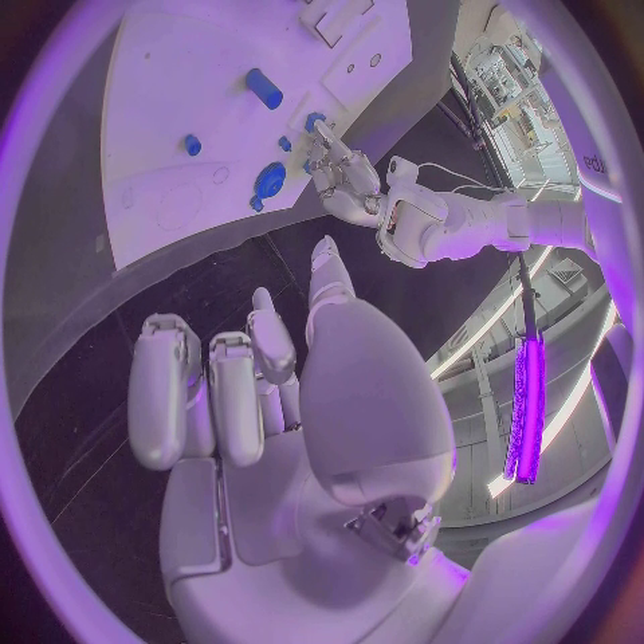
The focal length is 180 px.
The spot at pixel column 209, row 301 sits 28.8 in from the camera.
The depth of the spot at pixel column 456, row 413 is 83.1 in.
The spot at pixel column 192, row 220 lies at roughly 8.2 in from the camera.
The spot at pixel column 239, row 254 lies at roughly 35.4 in from the camera.
